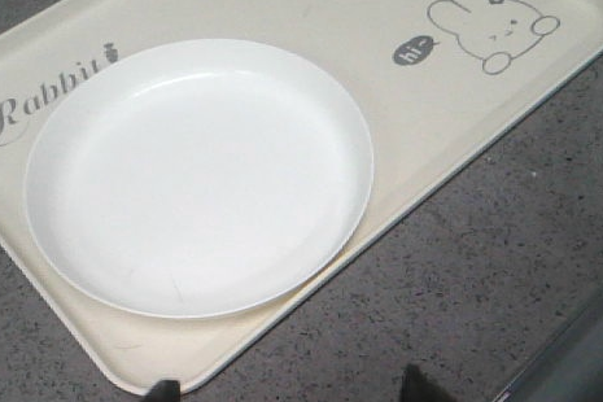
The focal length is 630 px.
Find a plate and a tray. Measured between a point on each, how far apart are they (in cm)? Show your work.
Plate: at (197, 182), depth: about 35.1 cm
Tray: at (442, 74), depth: about 38.3 cm
Difference across the image: about 15.8 cm
Depth difference = 38.3 - 35.1 = 3.2 cm
Straight-line distance = sqrt(difference across the image^2 + depth difference^2) = sqrt(15.8^2 + 3.2^2) = 16.1 cm
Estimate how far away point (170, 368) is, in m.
0.302
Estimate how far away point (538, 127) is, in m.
0.364
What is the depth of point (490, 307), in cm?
31.2
